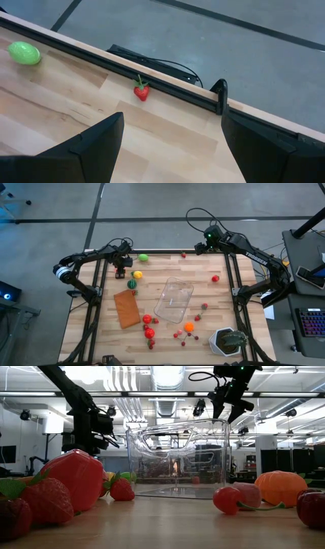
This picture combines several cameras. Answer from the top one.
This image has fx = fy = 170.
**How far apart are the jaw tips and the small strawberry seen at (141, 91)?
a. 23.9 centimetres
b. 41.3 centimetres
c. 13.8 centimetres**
a

